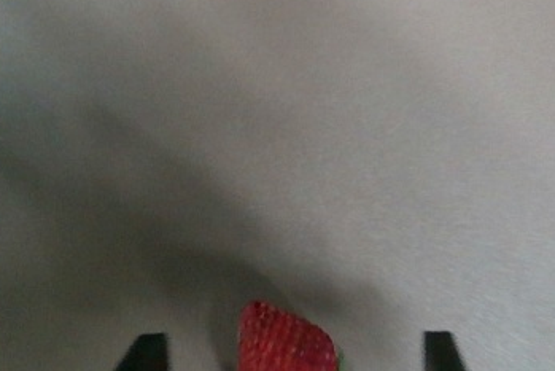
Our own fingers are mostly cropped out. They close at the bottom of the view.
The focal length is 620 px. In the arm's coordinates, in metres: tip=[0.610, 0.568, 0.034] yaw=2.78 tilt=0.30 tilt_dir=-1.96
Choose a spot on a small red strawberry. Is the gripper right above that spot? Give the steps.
Small red strawberry: at (287, 368)
Going straight down, the gripper lands at: (298, 346)
Gap right in the image ≈ -0.004 m
Gap up in the image ≈ -0.006 m
Image right, in the arm's axes = (cos(yaw), sin(yaw)) = (cos(2.78), sin(2.78)) = (-0.935, 0.354)
Image up, in the arm's axes = (-sin(yaw), cos(yaw)) = (-0.354, -0.935)
Move = gap right × image right + gap up × image up = -0.004 × (-0.935, 0.354) + (-0.006) × (-0.354, -0.935) = (0.006, 0.004) m
Target = tip + move = (0.610, 0.568) + (0.006, 0.004) = (0.616, 0.572) m
Length of the move = √(0.006² + 0.004²) = 0.007 m
Lined up (within 0.02 m)? 0.007 < 0.02, so yes
